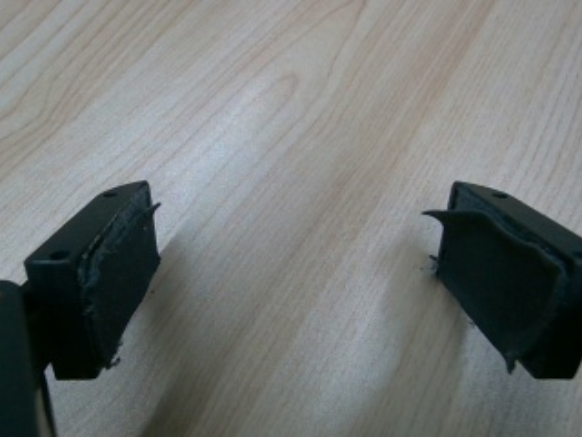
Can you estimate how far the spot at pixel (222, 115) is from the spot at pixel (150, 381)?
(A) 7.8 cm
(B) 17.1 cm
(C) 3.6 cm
A
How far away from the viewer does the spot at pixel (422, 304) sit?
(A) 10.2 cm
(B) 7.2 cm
A
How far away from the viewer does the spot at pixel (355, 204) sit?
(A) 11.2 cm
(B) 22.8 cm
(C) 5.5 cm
A
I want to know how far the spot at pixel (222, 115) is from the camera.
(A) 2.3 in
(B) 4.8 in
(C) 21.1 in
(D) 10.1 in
B
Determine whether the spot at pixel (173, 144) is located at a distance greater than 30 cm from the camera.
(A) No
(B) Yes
A
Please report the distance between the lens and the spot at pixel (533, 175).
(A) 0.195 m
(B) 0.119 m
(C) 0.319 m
B
